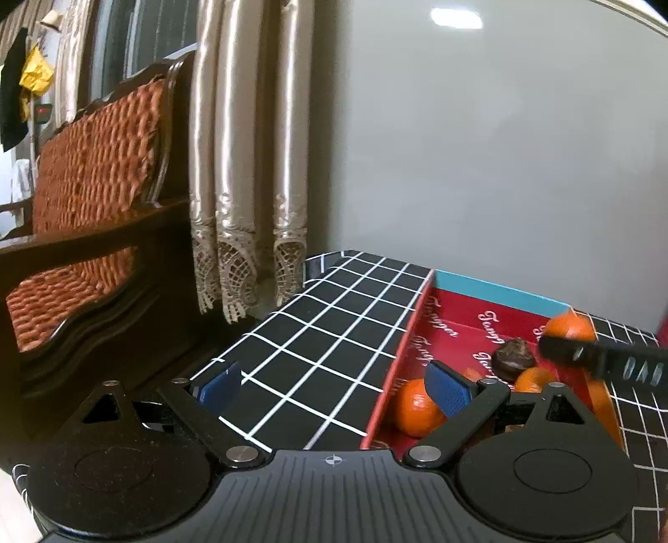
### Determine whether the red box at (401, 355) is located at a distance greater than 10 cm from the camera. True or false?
True.

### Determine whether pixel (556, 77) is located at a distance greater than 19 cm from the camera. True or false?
True.

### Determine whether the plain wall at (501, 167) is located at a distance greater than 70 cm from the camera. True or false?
False.

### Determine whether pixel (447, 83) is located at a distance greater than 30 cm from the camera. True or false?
True.

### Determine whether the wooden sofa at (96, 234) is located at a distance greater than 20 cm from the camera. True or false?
True.

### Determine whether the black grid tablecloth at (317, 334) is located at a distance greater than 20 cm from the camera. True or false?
True.

